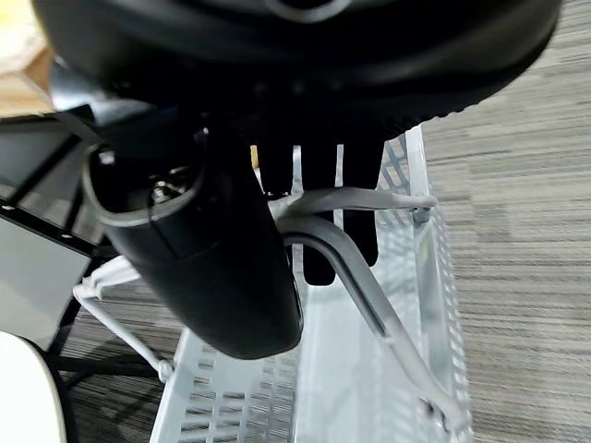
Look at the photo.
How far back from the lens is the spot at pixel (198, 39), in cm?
around 4.7 cm

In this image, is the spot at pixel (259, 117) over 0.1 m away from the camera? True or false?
false

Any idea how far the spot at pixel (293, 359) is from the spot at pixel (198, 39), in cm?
around 40.9 cm

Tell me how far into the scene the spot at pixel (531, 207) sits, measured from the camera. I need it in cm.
around 64.5 cm

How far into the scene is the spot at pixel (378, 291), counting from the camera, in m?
around 0.110 m

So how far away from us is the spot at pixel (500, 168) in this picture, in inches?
around 28.5 in

